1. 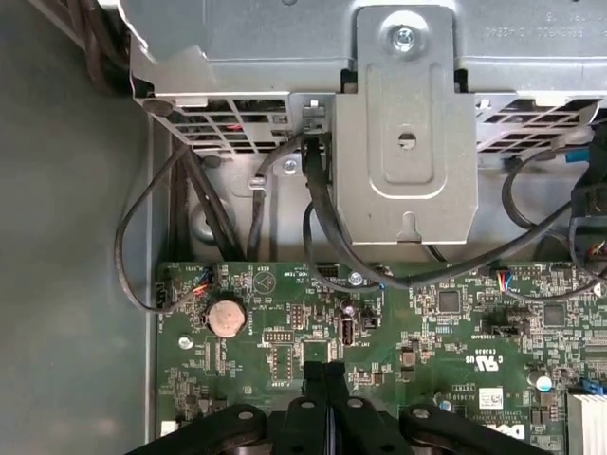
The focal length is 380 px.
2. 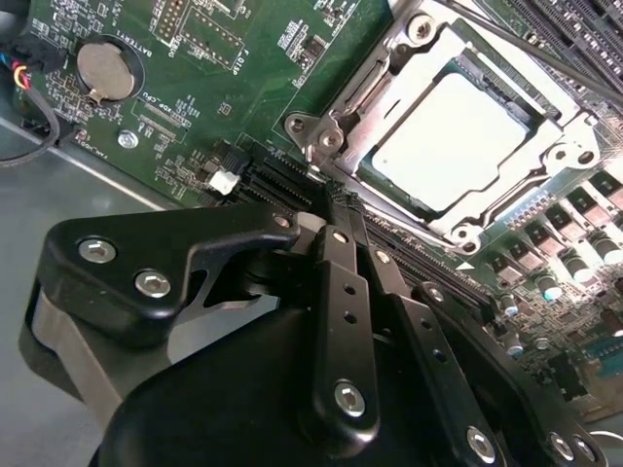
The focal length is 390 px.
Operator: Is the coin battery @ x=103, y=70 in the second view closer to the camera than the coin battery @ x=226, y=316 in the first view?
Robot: Yes.
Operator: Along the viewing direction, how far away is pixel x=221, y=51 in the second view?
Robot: 13.3 centimetres.
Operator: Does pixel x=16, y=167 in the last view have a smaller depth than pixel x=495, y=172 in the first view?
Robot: Yes.
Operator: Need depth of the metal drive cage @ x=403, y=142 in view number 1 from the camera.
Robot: 12.9 centimetres.
